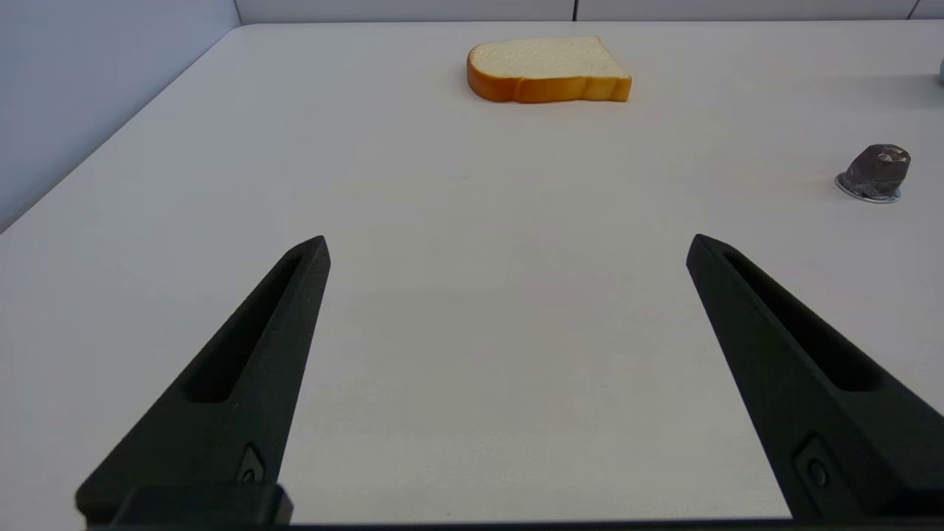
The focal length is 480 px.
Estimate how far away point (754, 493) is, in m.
0.167
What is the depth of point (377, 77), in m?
0.452
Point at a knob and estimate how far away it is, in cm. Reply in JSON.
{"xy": [873, 171], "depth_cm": 29.1}
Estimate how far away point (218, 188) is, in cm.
31.4
